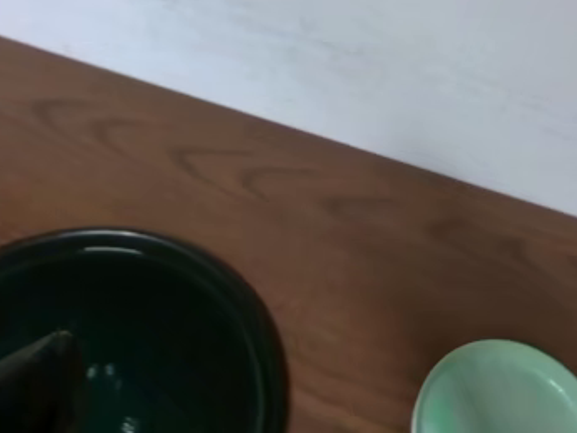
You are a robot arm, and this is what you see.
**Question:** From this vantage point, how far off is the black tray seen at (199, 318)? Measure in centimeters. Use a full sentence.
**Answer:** The black tray seen at (199, 318) appears at a camera distance of 54.6 centimetres.

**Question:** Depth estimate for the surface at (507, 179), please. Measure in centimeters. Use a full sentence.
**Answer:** The z-distance from the camera to the surface at (507, 179) is 65.4 centimetres.

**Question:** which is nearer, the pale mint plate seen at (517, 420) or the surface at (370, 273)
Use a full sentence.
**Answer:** Of the pale mint plate seen at (517, 420) and the surface at (370, 273), the shallower in depth is the pale mint plate seen at (517, 420).

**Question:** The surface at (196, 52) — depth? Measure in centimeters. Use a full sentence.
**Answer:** In camera coordinates, the surface at (196, 52) has a depth of 68.3 centimetres.

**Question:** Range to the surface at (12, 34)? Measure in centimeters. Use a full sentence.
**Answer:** The camera is separated from the surface at (12, 34) by 78.4 centimetres.

